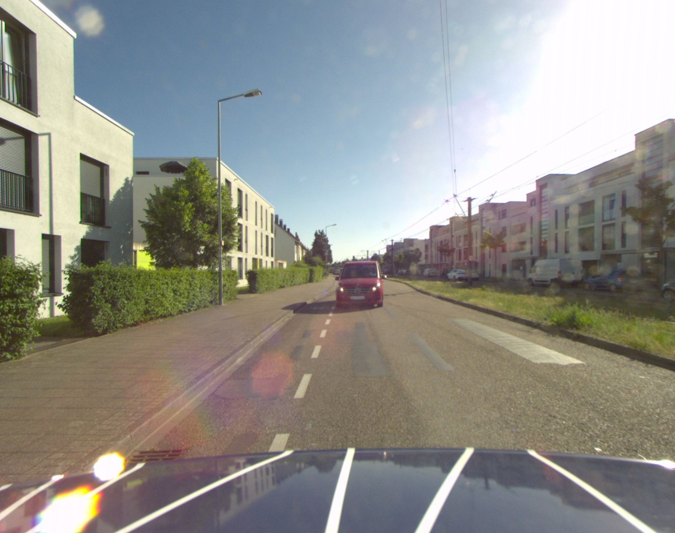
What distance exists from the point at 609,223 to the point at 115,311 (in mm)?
39925

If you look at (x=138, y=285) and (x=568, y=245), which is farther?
(x=568, y=245)

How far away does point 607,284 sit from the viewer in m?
23.1

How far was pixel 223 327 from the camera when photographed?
9.79m

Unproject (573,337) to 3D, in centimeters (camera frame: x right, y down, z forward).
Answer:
(490, 147, 702)

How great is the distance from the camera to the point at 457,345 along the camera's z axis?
285 inches

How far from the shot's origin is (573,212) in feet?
124

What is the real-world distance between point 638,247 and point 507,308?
2749 cm

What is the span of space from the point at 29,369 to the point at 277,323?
19.2ft

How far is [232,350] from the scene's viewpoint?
7191 millimetres

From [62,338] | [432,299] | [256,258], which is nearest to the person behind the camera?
[62,338]

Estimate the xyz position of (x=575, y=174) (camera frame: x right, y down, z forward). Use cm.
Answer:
(2756, -1059, 3945)

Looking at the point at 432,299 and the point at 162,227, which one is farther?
the point at 432,299

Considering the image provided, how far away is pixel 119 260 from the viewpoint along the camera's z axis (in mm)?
14021

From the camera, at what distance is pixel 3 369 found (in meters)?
5.58

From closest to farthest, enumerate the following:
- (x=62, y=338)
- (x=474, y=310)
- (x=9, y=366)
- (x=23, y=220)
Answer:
(x=9, y=366) → (x=62, y=338) → (x=23, y=220) → (x=474, y=310)

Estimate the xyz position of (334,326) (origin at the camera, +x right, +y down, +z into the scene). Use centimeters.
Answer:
(-4, 179, 1048)

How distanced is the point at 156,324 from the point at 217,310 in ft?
11.5

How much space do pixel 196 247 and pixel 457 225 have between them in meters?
69.4

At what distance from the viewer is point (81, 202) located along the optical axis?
493 inches

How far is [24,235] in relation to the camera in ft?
33.0

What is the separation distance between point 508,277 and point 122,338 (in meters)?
48.0
